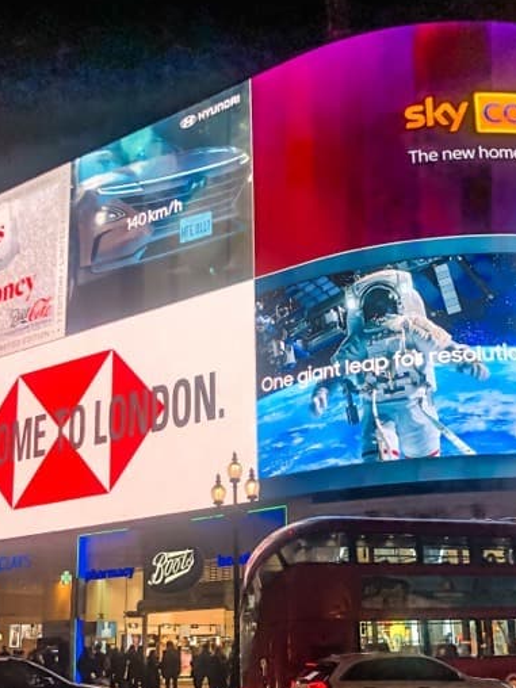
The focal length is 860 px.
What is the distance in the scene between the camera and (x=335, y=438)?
28491 millimetres

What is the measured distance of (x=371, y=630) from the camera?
54.0 feet

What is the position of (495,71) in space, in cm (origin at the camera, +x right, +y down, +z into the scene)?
(893, -1025, 3229)

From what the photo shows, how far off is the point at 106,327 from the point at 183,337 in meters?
4.40

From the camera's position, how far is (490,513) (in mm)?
29367

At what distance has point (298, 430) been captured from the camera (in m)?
29.4

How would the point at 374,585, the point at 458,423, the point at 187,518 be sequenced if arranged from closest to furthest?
the point at 374,585
the point at 458,423
the point at 187,518

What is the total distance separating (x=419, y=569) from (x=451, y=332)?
12497 millimetres

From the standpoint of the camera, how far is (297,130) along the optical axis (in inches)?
1327

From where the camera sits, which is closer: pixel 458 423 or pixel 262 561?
pixel 262 561

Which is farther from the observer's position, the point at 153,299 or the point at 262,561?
the point at 153,299

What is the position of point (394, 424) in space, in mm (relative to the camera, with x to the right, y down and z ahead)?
(4489, 2642, 27743)

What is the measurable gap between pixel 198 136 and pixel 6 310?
493 inches

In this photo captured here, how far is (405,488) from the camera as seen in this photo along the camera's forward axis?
2781cm

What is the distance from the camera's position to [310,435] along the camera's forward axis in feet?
95.3

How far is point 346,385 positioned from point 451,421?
150 inches

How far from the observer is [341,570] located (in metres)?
16.7

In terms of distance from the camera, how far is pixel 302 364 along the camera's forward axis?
30.1 m

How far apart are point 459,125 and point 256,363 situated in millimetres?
11401

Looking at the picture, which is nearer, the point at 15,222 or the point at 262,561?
the point at 262,561

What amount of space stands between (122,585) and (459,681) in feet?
80.5

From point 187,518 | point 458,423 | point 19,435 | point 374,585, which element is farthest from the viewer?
point 19,435

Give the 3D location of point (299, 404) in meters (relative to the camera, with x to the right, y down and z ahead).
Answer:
(1.46, 2.10, 29.62)
